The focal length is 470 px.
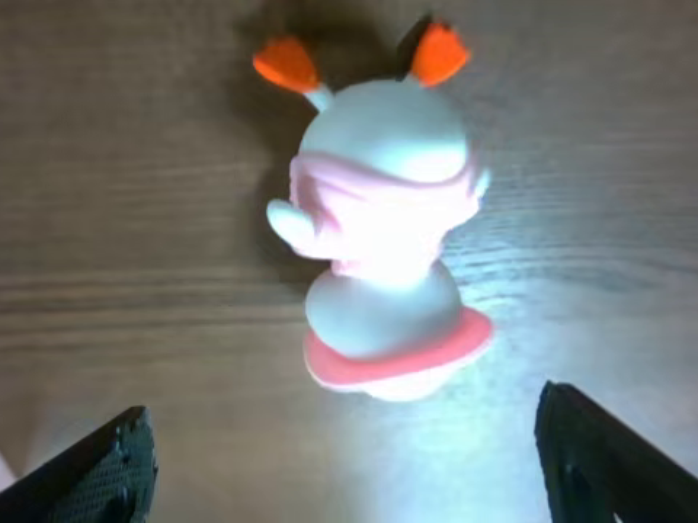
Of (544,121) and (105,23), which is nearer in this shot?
(105,23)

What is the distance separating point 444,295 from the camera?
15.2 cm

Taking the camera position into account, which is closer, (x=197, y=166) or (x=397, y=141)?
(x=397, y=141)

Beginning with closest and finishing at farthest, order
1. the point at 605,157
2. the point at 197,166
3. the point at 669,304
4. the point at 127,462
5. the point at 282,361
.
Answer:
the point at 127,462 → the point at 197,166 → the point at 605,157 → the point at 282,361 → the point at 669,304

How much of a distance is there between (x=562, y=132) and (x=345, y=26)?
0.294 feet

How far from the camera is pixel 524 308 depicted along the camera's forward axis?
8.60 inches

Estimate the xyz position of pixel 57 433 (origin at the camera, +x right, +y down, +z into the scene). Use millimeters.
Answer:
(-135, 80, 209)

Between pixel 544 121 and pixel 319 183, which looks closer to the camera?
pixel 319 183

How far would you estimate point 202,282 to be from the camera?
18.3cm

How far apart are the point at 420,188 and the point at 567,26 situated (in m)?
0.086

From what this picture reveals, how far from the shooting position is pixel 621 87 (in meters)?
0.174

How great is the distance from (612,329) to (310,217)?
17.8 cm

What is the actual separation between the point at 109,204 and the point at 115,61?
4.8 centimetres

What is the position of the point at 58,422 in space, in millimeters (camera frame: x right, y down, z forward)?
(-132, 73, 206)

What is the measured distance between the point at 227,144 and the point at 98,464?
113 millimetres

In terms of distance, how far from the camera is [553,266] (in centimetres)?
20.9

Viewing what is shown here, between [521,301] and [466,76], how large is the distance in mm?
104

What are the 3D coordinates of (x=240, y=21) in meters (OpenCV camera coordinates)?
(-0.033, -0.074, 0.142)

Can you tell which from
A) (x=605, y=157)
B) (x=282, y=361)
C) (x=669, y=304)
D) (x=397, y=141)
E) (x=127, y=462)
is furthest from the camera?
(x=669, y=304)

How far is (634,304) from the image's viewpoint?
0.228 metres

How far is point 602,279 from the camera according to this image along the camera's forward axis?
8.55 inches

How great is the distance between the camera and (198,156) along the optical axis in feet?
0.522

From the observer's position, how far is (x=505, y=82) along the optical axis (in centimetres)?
16.6
